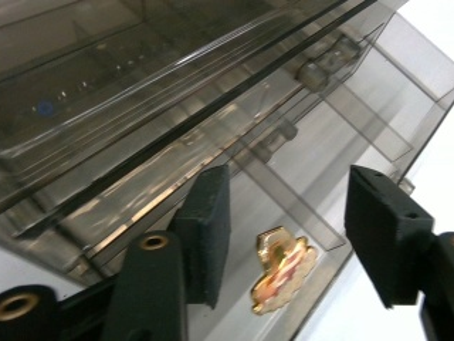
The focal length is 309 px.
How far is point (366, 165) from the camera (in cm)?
22.1
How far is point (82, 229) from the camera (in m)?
0.074
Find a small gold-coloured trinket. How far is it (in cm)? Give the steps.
Pixel: (283, 269)
Edge pixels: (281, 305), (289, 234)
Size in the image = √((289 − 281)² + (305 − 234)²) = 71 px
Physical size ≈ 2.9 cm
Distance from the camera = focal length × physical size ÷ size in the image = 309 × 2.9 ÷ 71 = 12.6 cm
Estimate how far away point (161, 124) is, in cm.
7.5
